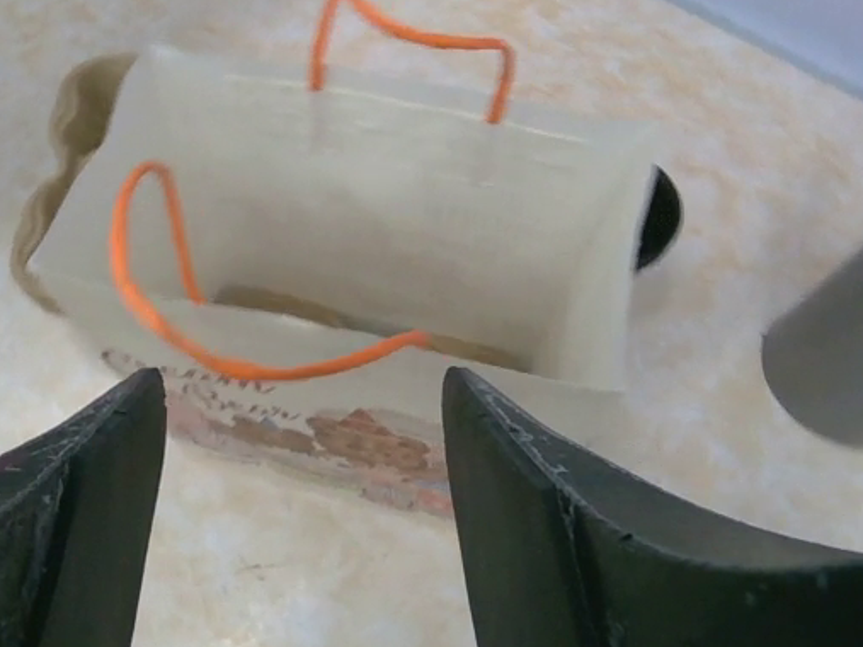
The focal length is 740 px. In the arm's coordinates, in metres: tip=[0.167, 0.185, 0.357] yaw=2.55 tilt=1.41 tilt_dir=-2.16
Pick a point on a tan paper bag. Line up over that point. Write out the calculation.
Tan paper bag: pixel (431, 220)
Where the gripper would land: (337, 602)
Gap right in the image ≈ 0.052 m
Gap up in the image ≈ 0.148 m
Image right, in the arm's axes = (cos(yaw), sin(yaw)) = (cos(2.55), sin(2.55)) = (-0.830, 0.558)
Image up, in the arm's axes = (-sin(yaw), cos(yaw)) = (-0.558, -0.830)
Move = gap right × image right + gap up × image up = 0.052 × (-0.830, 0.558) + 0.148 × (-0.558, -0.830) = (-0.126, -0.094) m
Goal = tip + move = (0.167, 0.185) + (-0.126, -0.094) = (0.041, 0.091) m
Distance to move = √((-0.126)² + (-0.094)²) = 0.157 m
Lined up already (within 0.02 m)? 0.157 ≥ 0.02, so no
